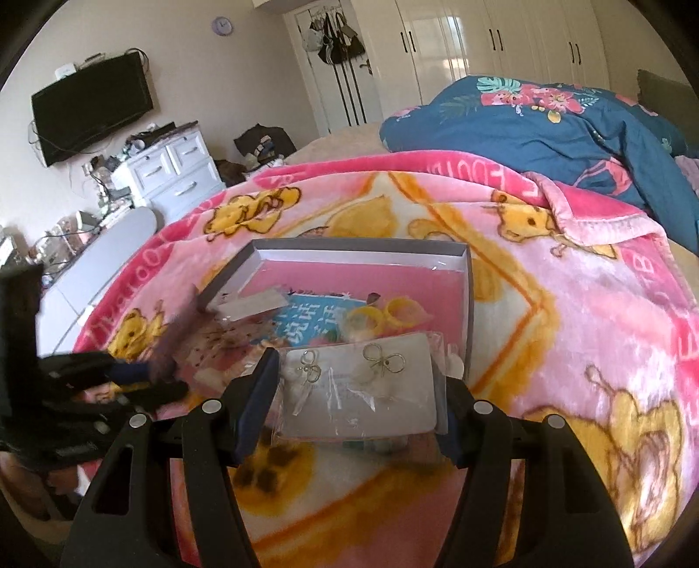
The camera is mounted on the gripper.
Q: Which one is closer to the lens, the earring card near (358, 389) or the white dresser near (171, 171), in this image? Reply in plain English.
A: That's the earring card.
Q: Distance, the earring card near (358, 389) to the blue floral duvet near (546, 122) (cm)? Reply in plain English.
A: Roughly 52.6 cm.
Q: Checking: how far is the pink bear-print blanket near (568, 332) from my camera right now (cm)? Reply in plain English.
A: Looks like 18.9 cm.
